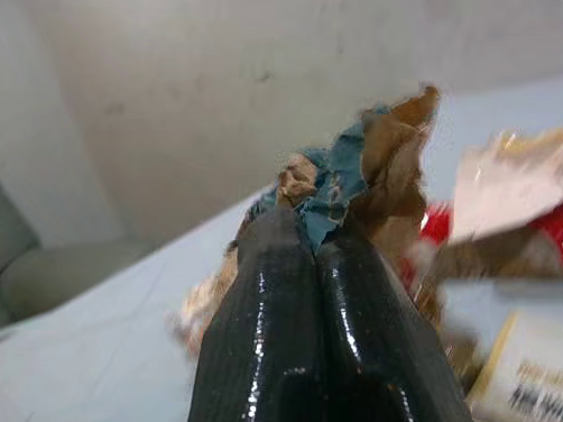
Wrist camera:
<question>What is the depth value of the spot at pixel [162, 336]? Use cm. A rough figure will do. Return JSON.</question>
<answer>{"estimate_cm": 29}</answer>
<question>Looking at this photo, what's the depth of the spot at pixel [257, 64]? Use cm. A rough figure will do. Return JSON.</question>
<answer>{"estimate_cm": 96}</answer>
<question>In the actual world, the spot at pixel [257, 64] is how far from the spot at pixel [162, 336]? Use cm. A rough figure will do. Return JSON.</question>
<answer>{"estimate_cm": 78}</answer>
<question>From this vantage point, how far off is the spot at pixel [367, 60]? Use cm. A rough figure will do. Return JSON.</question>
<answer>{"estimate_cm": 84}</answer>
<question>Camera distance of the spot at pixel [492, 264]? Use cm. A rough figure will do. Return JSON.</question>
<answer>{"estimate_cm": 25}</answer>
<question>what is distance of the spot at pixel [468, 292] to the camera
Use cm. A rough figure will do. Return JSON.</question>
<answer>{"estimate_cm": 25}</answer>
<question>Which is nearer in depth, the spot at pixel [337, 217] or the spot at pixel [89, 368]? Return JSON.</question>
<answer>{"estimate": "spot at pixel [337, 217]"}</answer>
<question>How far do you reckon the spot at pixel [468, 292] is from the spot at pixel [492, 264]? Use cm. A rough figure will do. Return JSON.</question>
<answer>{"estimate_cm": 2}</answer>
